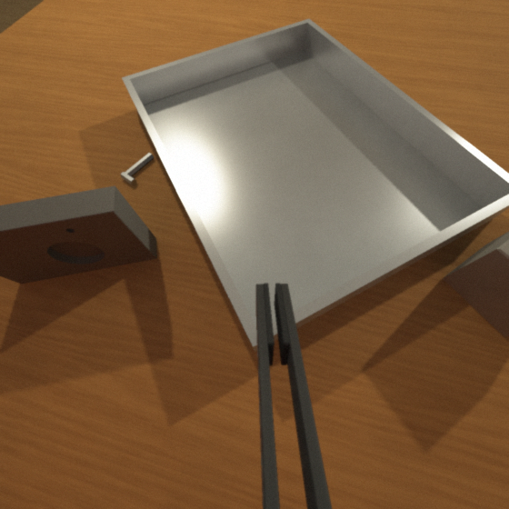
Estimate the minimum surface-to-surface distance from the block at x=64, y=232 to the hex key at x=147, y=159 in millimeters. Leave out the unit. 72
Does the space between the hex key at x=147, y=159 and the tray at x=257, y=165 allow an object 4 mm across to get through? yes
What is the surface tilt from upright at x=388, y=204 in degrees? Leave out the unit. 90
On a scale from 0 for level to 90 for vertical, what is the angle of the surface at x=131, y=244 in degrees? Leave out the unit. 90
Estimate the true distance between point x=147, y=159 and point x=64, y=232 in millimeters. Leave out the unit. 143
